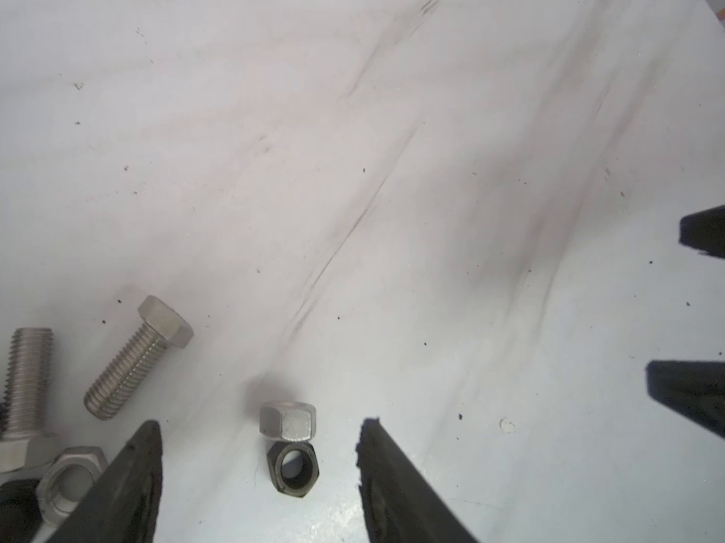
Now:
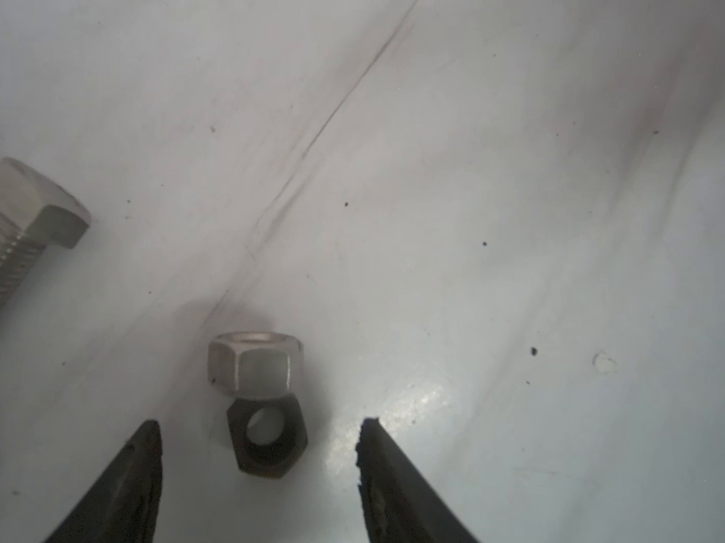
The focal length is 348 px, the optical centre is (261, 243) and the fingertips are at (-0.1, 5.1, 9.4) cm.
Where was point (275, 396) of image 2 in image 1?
[301, 440]
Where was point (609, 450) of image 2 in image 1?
[514, 488]
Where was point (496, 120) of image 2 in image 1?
[428, 264]
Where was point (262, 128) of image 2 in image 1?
[287, 270]
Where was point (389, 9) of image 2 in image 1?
[361, 196]
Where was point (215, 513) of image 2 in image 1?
[259, 524]
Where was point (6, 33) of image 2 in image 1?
[141, 214]
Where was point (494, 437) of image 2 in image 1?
[437, 476]
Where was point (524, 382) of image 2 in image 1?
[455, 438]
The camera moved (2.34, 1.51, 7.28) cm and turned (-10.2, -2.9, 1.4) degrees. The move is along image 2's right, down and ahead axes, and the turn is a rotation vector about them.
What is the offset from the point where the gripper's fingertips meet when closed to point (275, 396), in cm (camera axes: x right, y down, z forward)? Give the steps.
In image 1: (301, 440)
Lens distortion: small
Corrected for the turn = (301, 440) rotated by (10.2, 2.9, -1.4) degrees = (319, 365)
Disparity in x = 319 - 275 = 44 px
Pixels from centre = 319 - 261 = 58 px
Depth = (focal length * move right - pixels from centre * move ahead) / disparity = (348 * 2.34 - 58 * 7.28) / 44 = (814.32 - 422.24) / 44 = 392.08 / 44 = 8.9 cm
Right of the camera: about 0.4 cm
Down from the camera: about 3.7 cm
From the fingertips = (right, down, depth) - fingertips = (0.4, 3.7, 8.9) - (-0.1, 5.1, 9.4) = (0.5, -1.4, -0.5) cm
Between the fingers? maybe
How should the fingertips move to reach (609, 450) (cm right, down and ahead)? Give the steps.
In image 1: (514, 488)
Lens distortion: small
Corrected for the turn = (514, 488) rotated by (10.2, 2.9, -1.4) degrees = (520, 406)
Disparity in x = 520 - 609 = -89 px
Pixels from centre = 520 - 261 = 259 px
Depth = (focal length * move right - pixels from centre * move ahead) / disparity = (348 * 2.34 - 259 * 7.28) / (-89) = (814.32 - 1885.52) / (-89) = -1071.2 / (-89) = 12.0 cm
Right of the camera: about 12.0 cm
Down from the camera: about 6.7 cm
From the fingertips = (right, down, depth) - fingertips = (12.0, 6.7, 12.0) - (-0.1, 5.1, 9.4) = (12.1, 1.6, 2.6) cm
Between the fingers? no
